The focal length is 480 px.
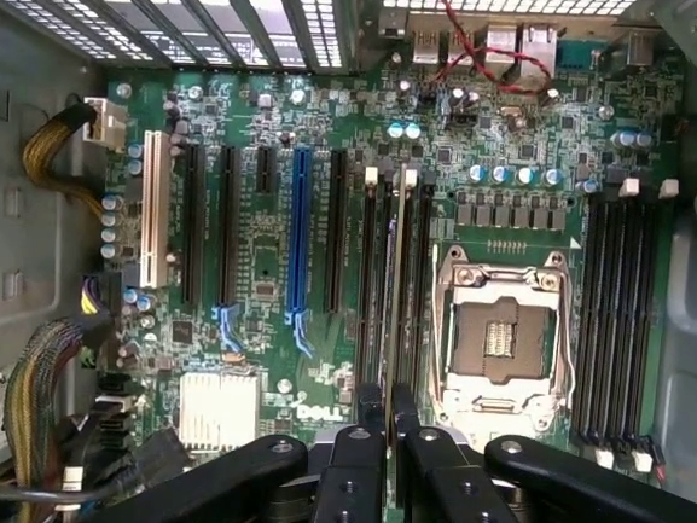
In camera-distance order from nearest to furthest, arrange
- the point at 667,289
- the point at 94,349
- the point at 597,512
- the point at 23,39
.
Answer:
the point at 597,512 → the point at 23,39 → the point at 94,349 → the point at 667,289

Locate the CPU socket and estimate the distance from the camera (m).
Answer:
(498,336), 0.266 m

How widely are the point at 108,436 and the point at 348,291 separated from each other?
0.163 metres

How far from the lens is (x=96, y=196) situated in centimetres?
26.5

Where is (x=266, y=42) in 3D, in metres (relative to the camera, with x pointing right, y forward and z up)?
(-0.039, 0.226, 0.105)

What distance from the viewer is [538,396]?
266 millimetres

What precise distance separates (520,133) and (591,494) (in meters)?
0.215

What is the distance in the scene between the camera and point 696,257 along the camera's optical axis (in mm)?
248

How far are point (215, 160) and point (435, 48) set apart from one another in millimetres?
133

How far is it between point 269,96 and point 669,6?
7.50 inches

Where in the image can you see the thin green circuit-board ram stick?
(396, 282)

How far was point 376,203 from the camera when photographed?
26.3cm

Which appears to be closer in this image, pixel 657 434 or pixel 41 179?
pixel 41 179

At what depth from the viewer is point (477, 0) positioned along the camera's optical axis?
21.3 centimetres

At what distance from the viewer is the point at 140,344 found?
0.904 feet

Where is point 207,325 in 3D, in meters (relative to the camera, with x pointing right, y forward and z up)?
(-0.082, 0.274, -0.037)

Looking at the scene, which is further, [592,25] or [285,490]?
[592,25]

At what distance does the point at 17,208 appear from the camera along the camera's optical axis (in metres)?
0.214

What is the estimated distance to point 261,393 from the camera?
0.902ft
